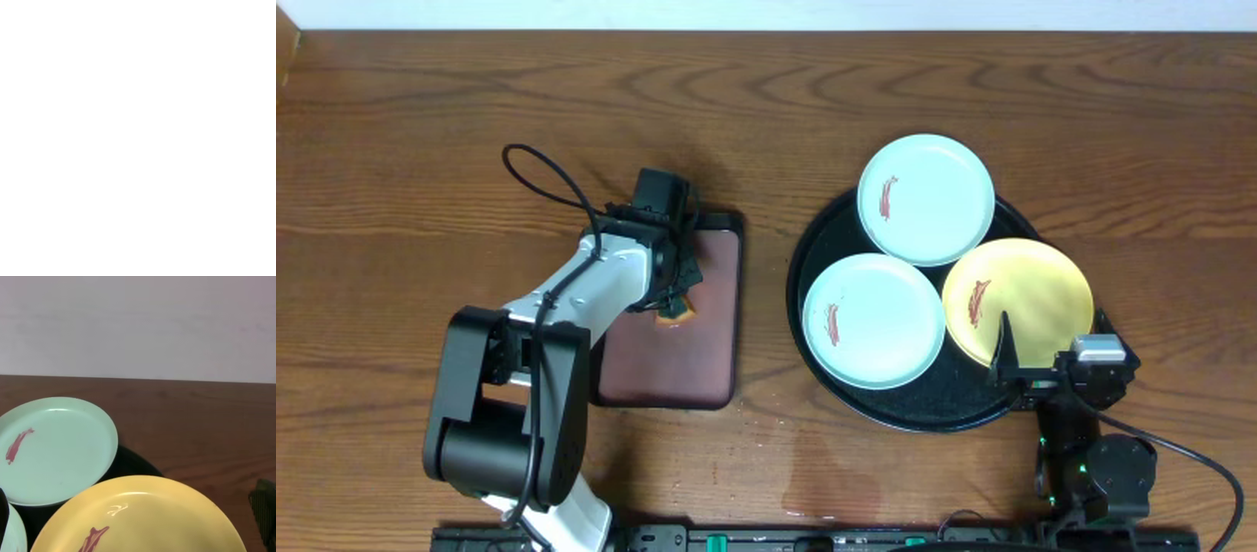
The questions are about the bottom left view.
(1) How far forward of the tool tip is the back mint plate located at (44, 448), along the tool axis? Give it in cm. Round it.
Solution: 21
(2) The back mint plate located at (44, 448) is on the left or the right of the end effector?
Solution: left
